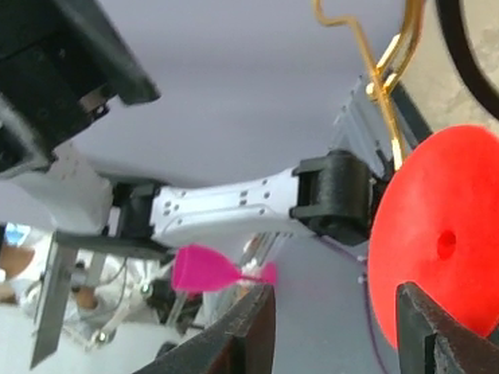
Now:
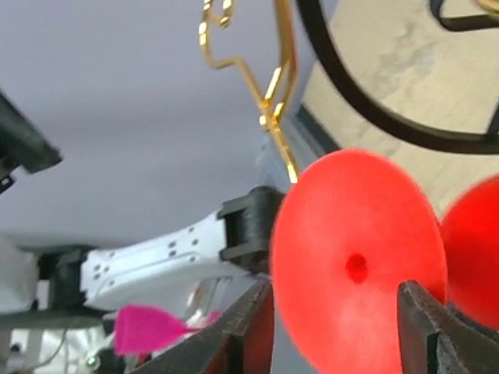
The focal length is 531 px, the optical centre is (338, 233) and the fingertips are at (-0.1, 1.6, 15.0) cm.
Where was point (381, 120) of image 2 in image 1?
[490, 105]
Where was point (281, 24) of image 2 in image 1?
out of view
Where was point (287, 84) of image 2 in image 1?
[404, 54]
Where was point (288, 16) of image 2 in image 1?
out of view
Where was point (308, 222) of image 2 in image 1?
[412, 195]
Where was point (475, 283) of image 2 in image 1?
out of view
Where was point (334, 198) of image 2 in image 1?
[440, 176]
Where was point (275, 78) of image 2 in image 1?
[391, 46]
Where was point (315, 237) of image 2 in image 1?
[415, 210]
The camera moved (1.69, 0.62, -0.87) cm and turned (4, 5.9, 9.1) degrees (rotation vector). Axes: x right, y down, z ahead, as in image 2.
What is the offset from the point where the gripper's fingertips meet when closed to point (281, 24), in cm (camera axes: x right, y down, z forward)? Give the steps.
Same point in image 1: out of view, so can't triangulate
Depth by eye ≈ 22.8 cm
Right of the camera = (x - centre x) * depth / focal length = (281 - 338) * 22.8 / 531 = -2.4 cm
Down from the camera = (y - centre y) * depth / focal length = (24 - 233) * 22.8 / 531 = -9.0 cm
Offset = (right, down, depth) - fingertips = (-2.4, -9.0, 22.8) - (-0.1, 1.6, 15.0) = (-2.3, -10.6, 7.8) cm
Would closing now pinch that exact spot? no
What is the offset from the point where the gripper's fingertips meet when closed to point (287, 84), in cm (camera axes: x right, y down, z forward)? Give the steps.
Same point in image 1: (404, 54)
Lens distortion: small
Corrected for the turn = (404, 54) rotated by (-4, -5.9, -9.1) degrees = (323, 91)
Shift in x = 323 - 287 = 36 px
Pixels from centre = 323 - 338 = -15 px
Depth = (focal length * move right - pixels from centre * move ahead) / shift = (531 * 1.69 - (-15) * (-0.87)) / 36 = (897.39 - 13.05) / 36 = 884.34 / 36 = 24.6 cm
Right of the camera = (x - centre x) * depth / focal length = (287 - 338) * 24.6 / 531 = -2.4 cm
Down from the camera = (y - centre y) * depth / focal length = (84 - 233) * 24.6 / 531 = -6.9 cm
Offset = (right, down, depth) - fingertips = (-2.4, -6.9, 24.6) - (-0.1, 1.6, 15.0) = (-2.3, -8.5, 9.6) cm
Would closing now pinch that exact spot? no
